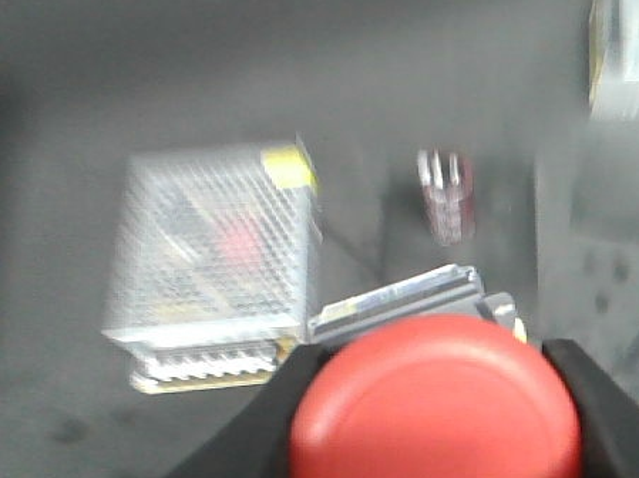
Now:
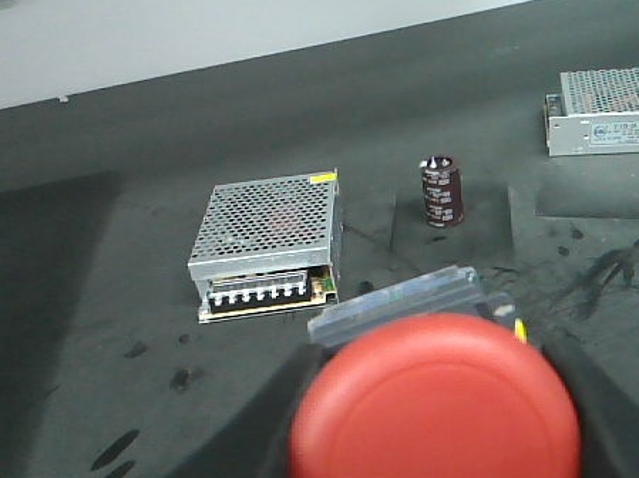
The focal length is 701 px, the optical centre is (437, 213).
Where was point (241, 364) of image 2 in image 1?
hidden
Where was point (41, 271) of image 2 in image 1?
out of view
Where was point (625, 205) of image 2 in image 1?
out of view
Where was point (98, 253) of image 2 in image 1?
[16, 248]
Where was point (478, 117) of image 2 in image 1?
[500, 27]
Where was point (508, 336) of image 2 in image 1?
on the gripper
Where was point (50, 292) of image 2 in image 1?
out of view
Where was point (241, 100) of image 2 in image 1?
out of view
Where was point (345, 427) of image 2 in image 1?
moved
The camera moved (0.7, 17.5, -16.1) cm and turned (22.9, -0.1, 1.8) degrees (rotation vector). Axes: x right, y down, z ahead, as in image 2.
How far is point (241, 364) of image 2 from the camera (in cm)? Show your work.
Match in image 1: hidden, so can't triangulate
Estimated depth ~ 44.8 cm
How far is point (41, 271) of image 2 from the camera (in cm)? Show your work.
Match in image 1: out of view, so can't triangulate
Estimated depth ~ 56.0 cm
